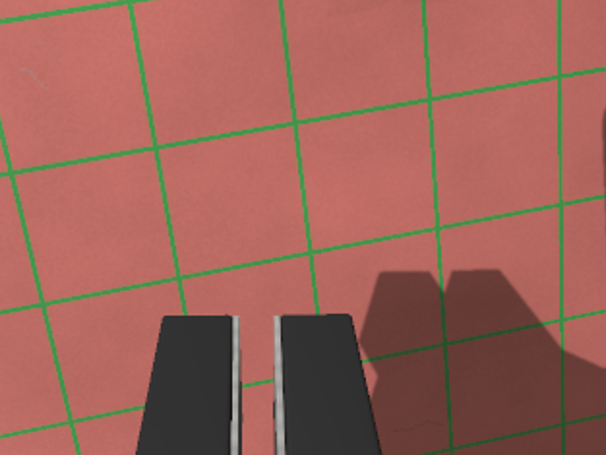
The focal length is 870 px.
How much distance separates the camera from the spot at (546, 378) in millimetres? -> 222 mm
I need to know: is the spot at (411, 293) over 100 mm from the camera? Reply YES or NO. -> YES
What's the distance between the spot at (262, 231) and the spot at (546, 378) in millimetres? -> 84 mm
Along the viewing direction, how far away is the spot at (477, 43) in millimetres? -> 189 mm
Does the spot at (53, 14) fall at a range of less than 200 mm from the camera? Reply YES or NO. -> YES
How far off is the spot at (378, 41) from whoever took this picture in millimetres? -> 184 mm
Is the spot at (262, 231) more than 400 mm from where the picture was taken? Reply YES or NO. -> NO
